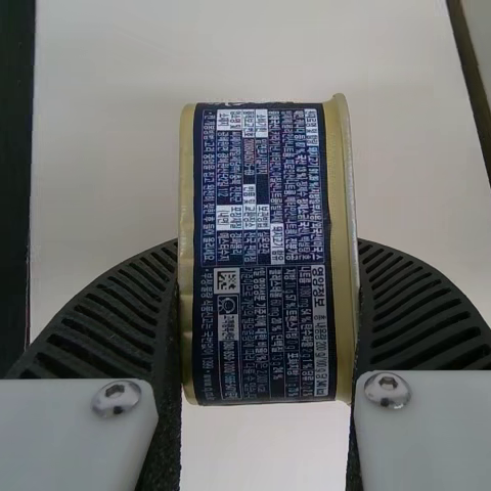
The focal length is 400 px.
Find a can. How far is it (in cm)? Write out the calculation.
Pixel: (269, 273)
Edges: (265, 103), (270, 401)
Size in pixels = √((270 − 265)² + (401 − 103)²) = 298 px
Real size ≈ 7.7 cm
Distance = focal length × real size / size in pixels = 400 × 7.7 / 298 = 10.3 cm
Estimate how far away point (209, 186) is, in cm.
10.3
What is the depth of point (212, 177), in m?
0.104
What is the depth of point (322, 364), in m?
0.100
